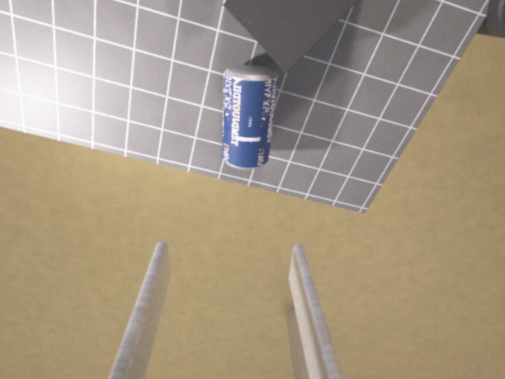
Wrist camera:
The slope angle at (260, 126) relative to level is 27 deg.
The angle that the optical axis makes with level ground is 57 deg.
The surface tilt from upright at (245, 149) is 87 deg.
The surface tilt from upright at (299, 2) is 90 deg.
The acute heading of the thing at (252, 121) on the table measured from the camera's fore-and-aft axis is 6 deg.
